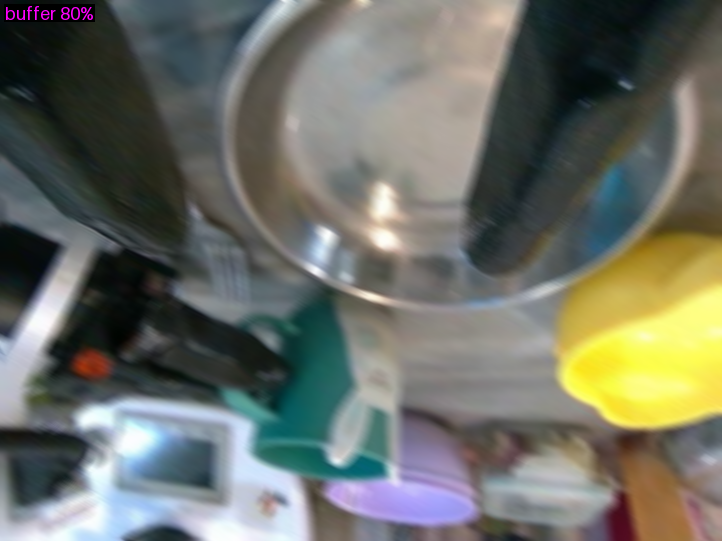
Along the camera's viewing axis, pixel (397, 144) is 7.6 inches out.
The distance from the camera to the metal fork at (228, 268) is 11.1 inches.
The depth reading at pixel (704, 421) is 12.2 inches.
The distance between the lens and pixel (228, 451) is 18.1 inches.
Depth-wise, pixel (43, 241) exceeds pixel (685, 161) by 1.3 inches.
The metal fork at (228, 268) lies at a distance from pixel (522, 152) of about 9.5 inches.
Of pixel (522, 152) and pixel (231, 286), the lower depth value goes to pixel (522, 152).
